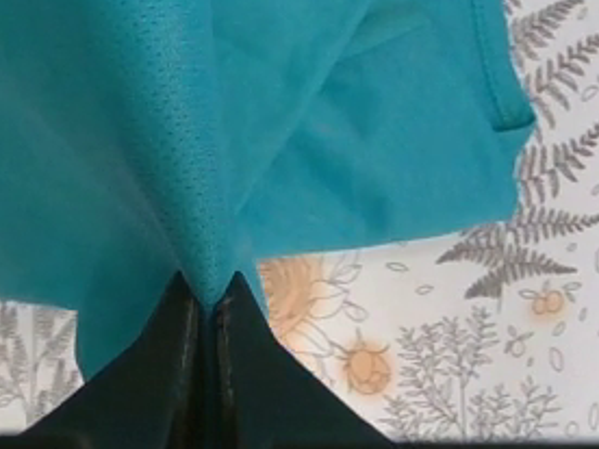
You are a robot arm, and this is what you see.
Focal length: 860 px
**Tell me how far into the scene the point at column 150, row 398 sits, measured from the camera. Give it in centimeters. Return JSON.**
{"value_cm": 8.9}

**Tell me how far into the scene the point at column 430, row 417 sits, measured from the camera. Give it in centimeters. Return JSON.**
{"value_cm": 35.5}

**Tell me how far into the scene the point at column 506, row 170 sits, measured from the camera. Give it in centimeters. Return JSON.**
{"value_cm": 34.4}

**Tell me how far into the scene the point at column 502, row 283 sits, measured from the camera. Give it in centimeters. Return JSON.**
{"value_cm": 35.5}

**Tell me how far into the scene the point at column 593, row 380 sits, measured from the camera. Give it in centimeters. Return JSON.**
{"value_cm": 37.3}

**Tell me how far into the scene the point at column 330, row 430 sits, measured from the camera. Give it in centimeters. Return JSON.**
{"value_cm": 8.2}

